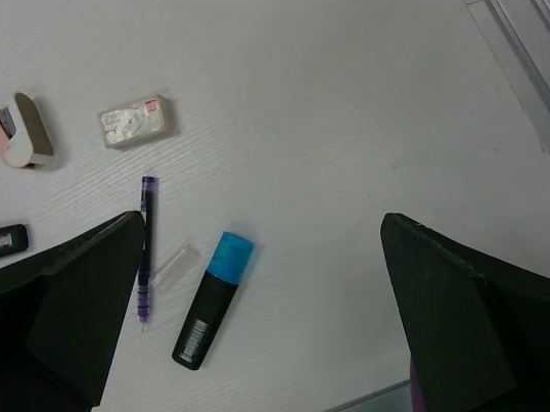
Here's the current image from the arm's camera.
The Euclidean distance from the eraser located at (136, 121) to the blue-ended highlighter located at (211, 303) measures 15 centimetres.
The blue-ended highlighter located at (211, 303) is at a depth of 30 centimetres.
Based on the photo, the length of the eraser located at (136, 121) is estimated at 6 centimetres.
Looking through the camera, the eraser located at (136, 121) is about 32 centimetres away.
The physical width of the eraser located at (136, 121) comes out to 3 centimetres.
